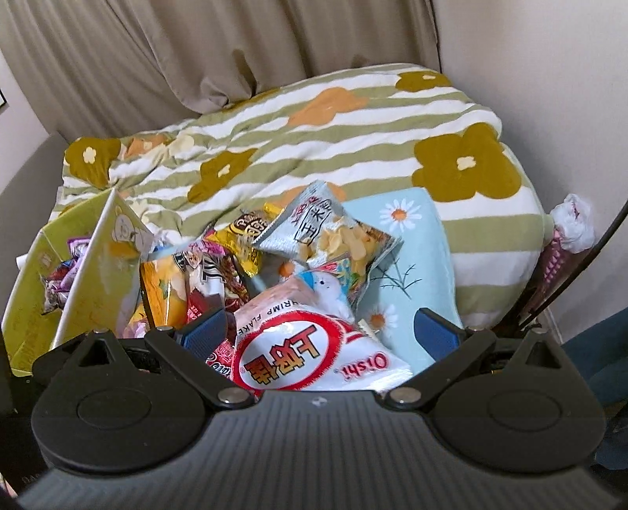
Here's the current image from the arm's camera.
Let me know the depth of pixel (297, 447).
(a) 0.091m (b) 0.193m (c) 0.043m (d) 0.020m
Answer:
c
What distance separates pixel (406, 306) from the camera?
(a) 0.064m (b) 0.171m (c) 0.104m (d) 0.282m
Answer:
d
Quick sanity check: pixel (108, 397) more than 0.03m out from the camera?
(a) Yes (b) No
Answer:
a
Of the two, pixel (311, 210) and pixel (185, 358), which one is farther back?
(a) pixel (185, 358) (b) pixel (311, 210)
Answer:
b
How far is pixel (393, 298) from where the picture was taken?
(a) 0.292m (b) 0.561m
Answer:
a
How far away from the viewer does pixel (107, 243) sit?
(a) 0.483m (b) 0.331m
Answer:
b
Could you work out the distance between pixel (393, 298) and pixel (297, 447)?
(a) 0.064m (b) 0.130m (c) 0.263m
Answer:
c
